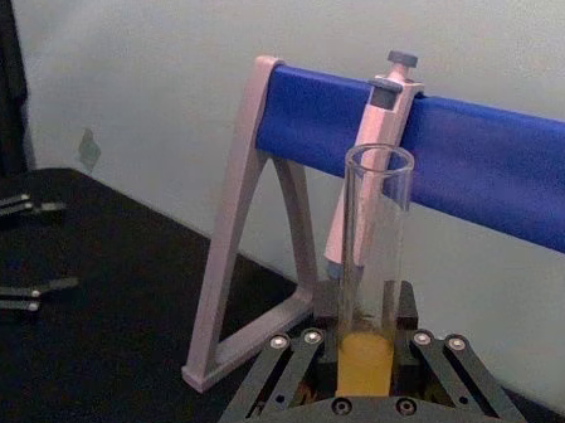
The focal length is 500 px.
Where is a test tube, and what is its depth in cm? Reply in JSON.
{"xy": [359, 361], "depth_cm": 13.7}
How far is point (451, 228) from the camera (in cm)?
44.4
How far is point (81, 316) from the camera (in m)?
0.486
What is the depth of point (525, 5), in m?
0.367
